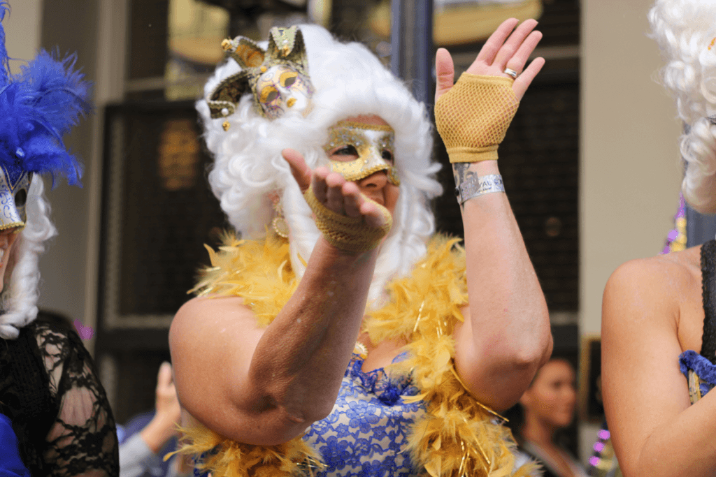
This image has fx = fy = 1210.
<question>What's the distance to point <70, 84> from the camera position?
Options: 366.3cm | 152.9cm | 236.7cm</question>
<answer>152.9cm</answer>
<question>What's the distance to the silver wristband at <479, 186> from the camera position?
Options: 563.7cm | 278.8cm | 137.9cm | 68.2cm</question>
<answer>137.9cm</answer>
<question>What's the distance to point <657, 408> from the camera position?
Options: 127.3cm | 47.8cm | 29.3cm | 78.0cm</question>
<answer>127.3cm</answer>
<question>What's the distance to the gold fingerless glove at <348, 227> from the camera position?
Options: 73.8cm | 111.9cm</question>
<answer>111.9cm</answer>
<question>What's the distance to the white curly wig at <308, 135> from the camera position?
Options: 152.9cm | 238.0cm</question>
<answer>152.9cm</answer>
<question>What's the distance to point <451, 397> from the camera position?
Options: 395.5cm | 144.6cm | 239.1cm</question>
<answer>144.6cm</answer>
